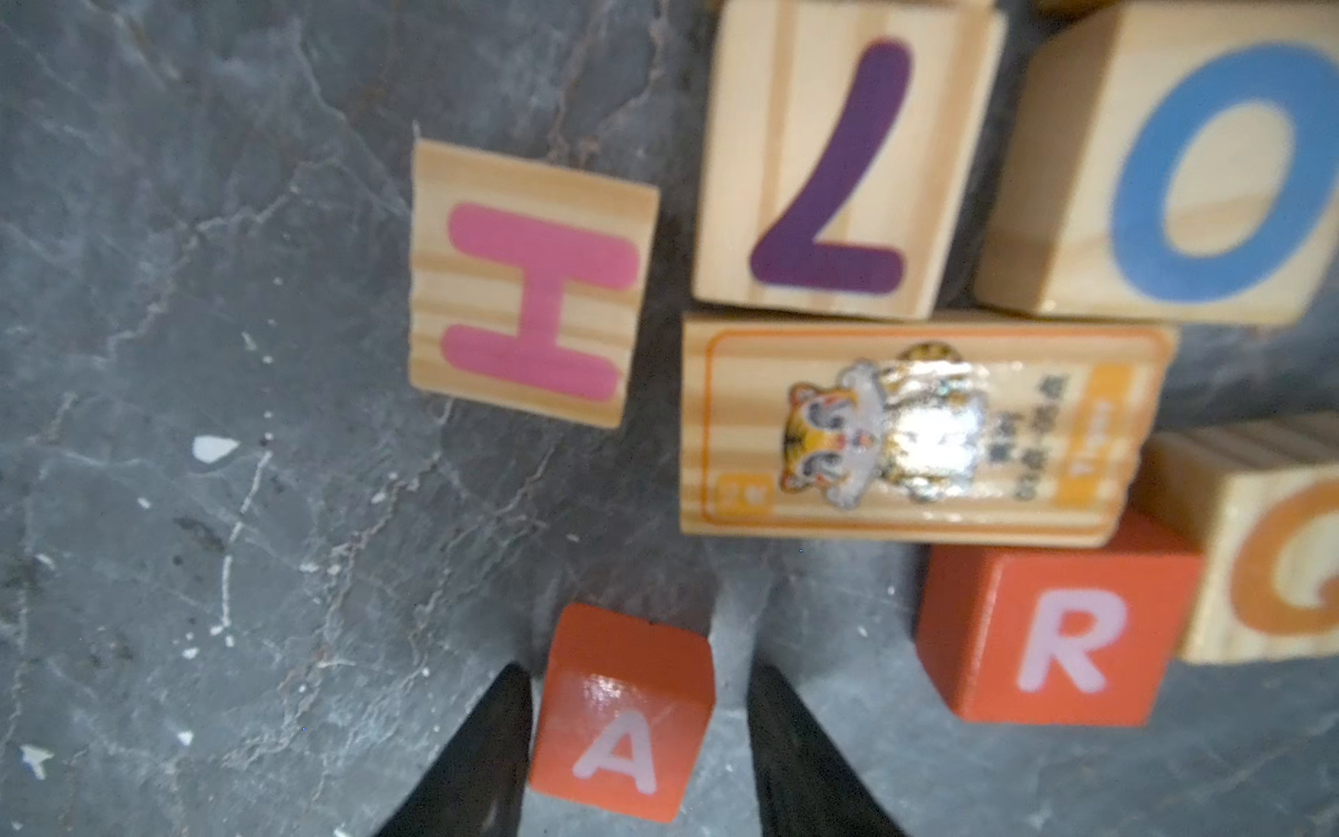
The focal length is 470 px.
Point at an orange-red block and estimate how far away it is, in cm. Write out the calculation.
Position in the image: (630, 681)
Edge pixels: (543, 693), (703, 735)
Apparent size = √((703 − 543)² + (735 − 693)²) = 165 px
Actual size ≈ 2.9 cm
Depth = focal length × actual size ÷ apparent size = 470 × 2.9 ÷ 165 = 8.3 cm
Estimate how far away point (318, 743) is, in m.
0.11
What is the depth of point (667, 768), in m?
0.08
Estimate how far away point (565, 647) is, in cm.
8.4
